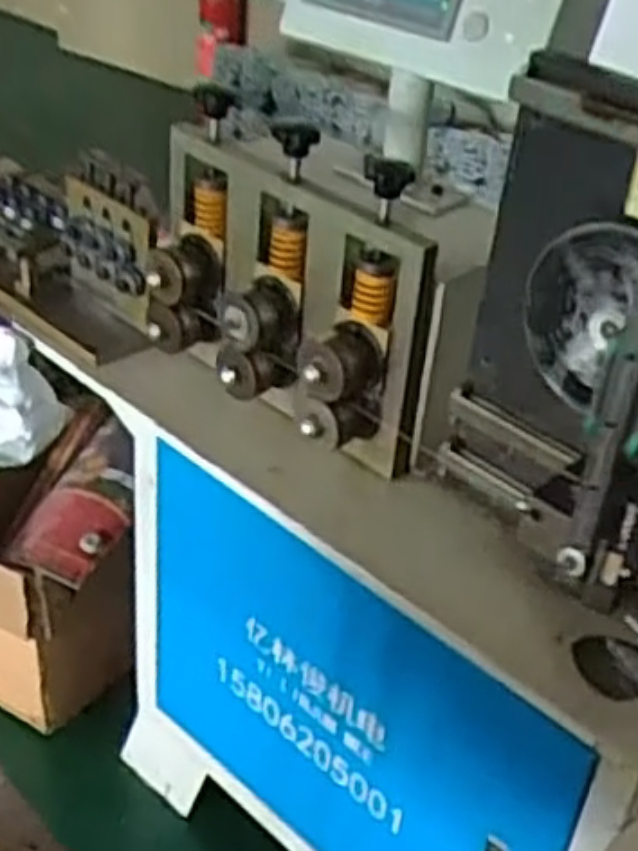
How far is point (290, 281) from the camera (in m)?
1.12
